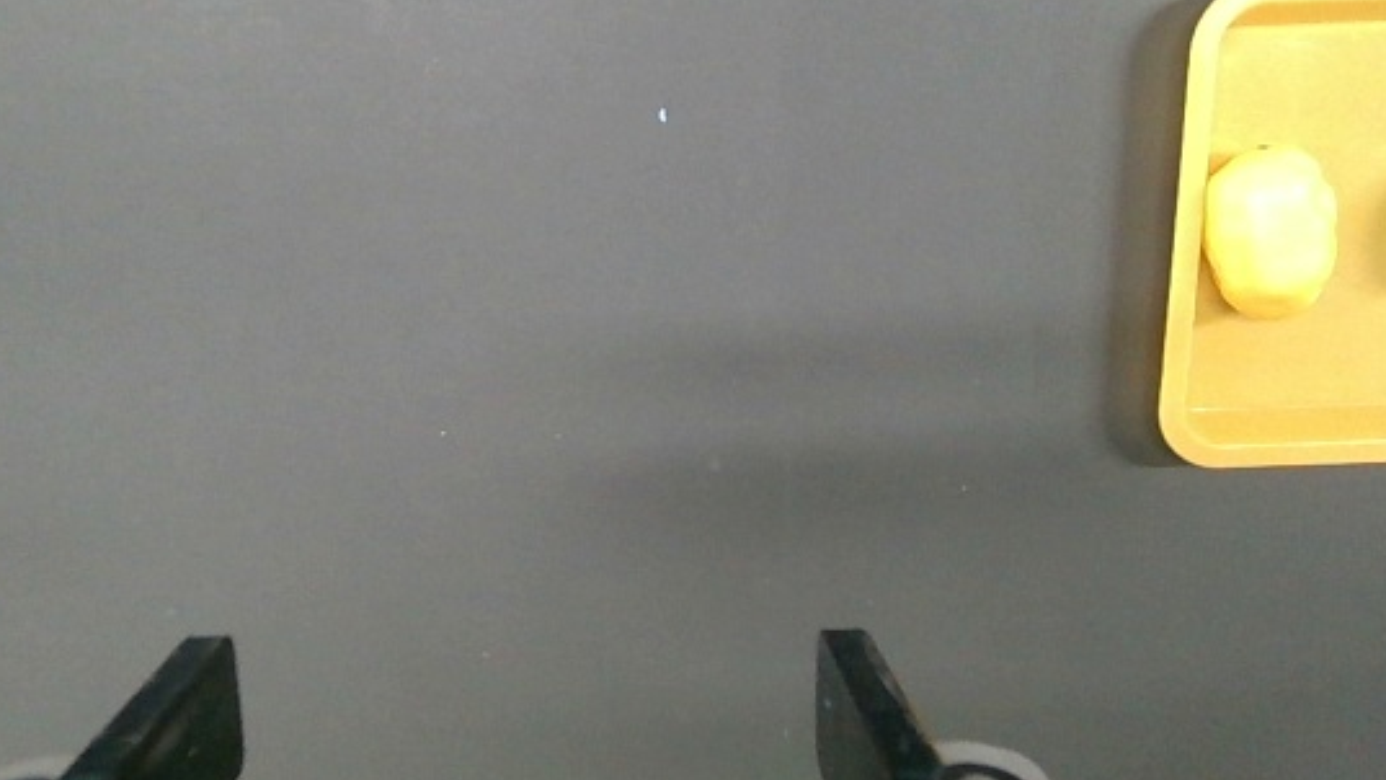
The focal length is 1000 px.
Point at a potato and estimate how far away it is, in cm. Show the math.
Pixel: (1273, 231)
Edges: (1268, 148), (1268, 318)
Apparent span = 318 - 148 = 170 px
Real span ≈ 8.8 cm
Distance = focal length × real span / apparent span = 1000 × 8.8 / 170 = 51.8 cm
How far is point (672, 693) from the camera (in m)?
0.621
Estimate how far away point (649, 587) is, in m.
0.605
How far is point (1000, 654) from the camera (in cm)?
61.2
